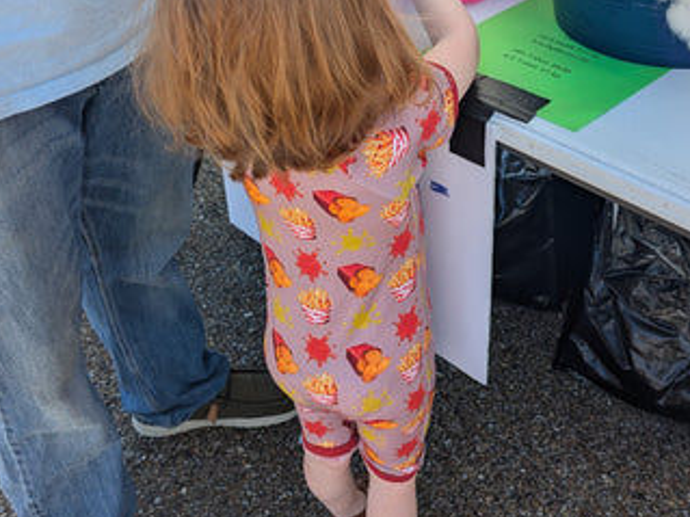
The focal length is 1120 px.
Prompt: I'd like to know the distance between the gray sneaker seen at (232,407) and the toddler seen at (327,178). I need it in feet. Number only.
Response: 2.4

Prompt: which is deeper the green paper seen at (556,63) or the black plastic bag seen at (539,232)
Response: black plastic bag

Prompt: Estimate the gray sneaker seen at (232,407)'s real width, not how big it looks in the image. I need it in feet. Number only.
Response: 0.3

